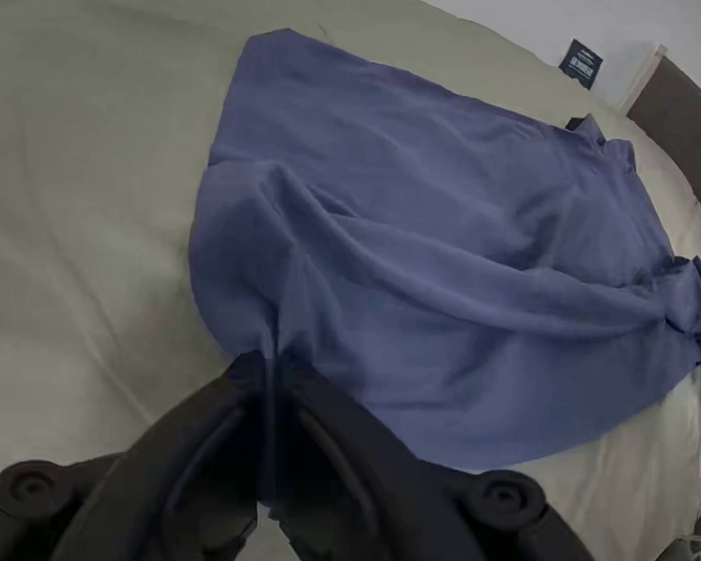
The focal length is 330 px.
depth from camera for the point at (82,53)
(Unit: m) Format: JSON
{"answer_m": 0.185}
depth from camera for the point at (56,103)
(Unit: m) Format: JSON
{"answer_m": 0.154}
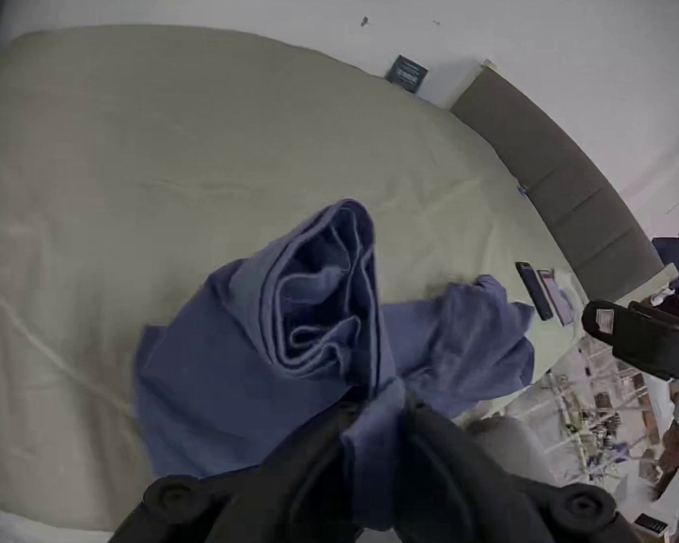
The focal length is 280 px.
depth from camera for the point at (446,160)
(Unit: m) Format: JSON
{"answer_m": 0.642}
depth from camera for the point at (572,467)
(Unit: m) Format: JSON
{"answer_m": 0.922}
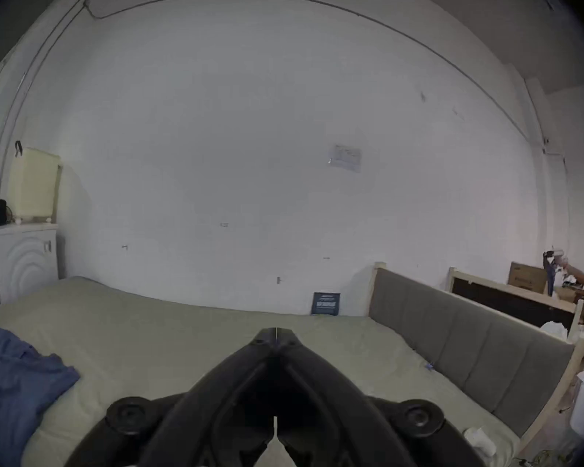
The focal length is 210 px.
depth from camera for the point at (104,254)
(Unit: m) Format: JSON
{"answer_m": 0.980}
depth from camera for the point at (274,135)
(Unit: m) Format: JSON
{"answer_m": 1.137}
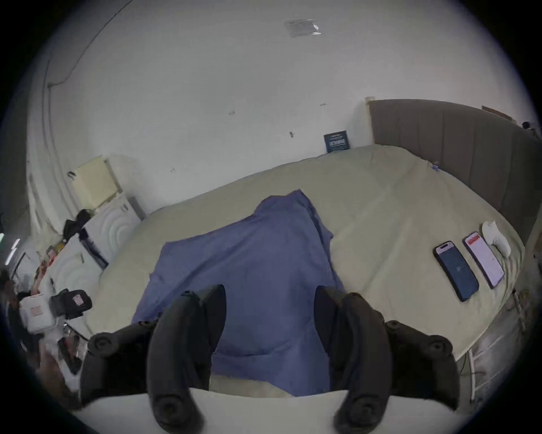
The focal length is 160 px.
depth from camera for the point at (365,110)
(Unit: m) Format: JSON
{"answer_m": 0.855}
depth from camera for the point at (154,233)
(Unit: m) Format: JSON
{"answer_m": 0.815}
